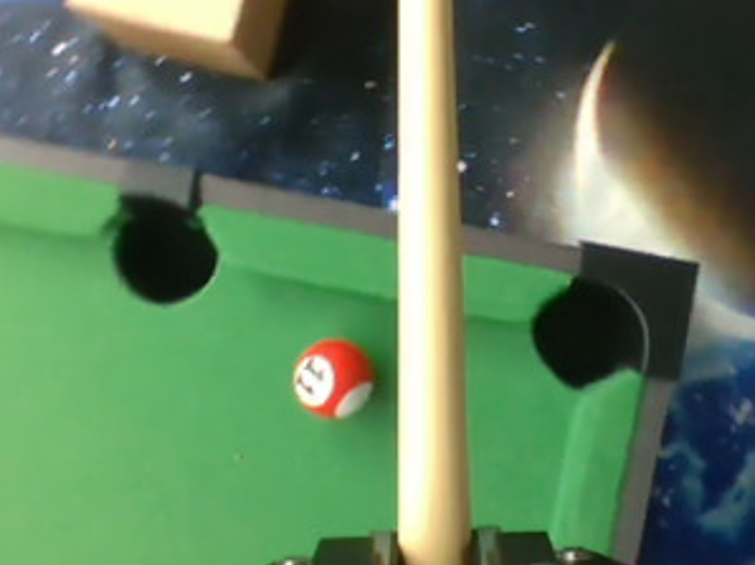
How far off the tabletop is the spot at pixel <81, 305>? roughly 5.4 cm
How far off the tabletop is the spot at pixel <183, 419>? roughly 5.4 cm
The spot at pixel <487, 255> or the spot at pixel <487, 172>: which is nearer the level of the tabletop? the spot at pixel <487, 172>
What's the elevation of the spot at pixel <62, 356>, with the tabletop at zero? roughly 5.4 cm
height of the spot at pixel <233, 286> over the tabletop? roughly 5.4 cm
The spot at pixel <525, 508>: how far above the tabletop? roughly 5.5 cm
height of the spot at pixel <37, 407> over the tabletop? roughly 5.4 cm
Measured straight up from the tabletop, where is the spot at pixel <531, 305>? roughly 6.9 cm
